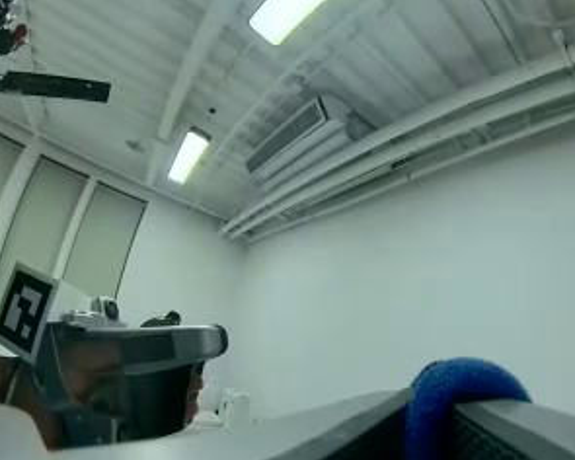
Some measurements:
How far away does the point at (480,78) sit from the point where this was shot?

Around 139.6 centimetres.

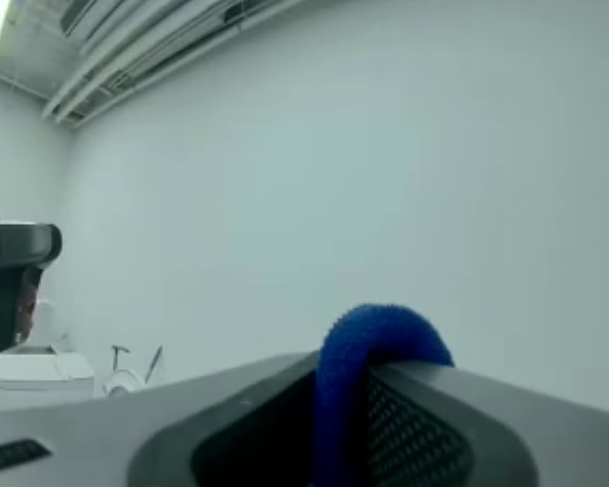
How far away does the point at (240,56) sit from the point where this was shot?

Around 159.7 centimetres.

